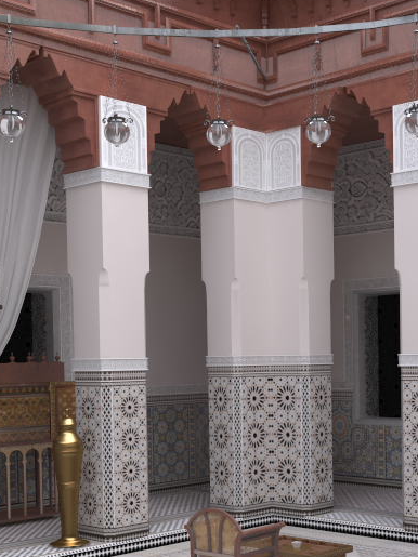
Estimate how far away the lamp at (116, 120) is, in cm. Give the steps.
Endpoints: (114, 25), (119, 146)
True size ~ 37.1 cm
Apparent size = sqrt((119 - 114)**2 + (146 - 25)**2) = 121 px
Focal length ~ 960 px
Distance = focal length * true size / apparent size = 960 * 37.1 / 121 = 294.3 cm
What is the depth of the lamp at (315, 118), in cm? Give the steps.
Endpoints: (318, 33), (306, 135)
True size ~ 31.9 cm
Apparent size = sqrt((318 - 306)**2 + (135 - 33)**2) = 103 px
Distance = focal length * true size / apparent size = 960 * 31.9 / 103 = 297.3 cm
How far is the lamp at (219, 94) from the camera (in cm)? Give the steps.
Endpoints: (218, 38), (208, 141)
True size ~ 32.2 cm
Apparent size = sqrt((218 - 208)**2 + (141 - 38)**2) = 103 px
Distance = focal length * true size / apparent size = 960 * 32.2 / 103 = 300.1 cm
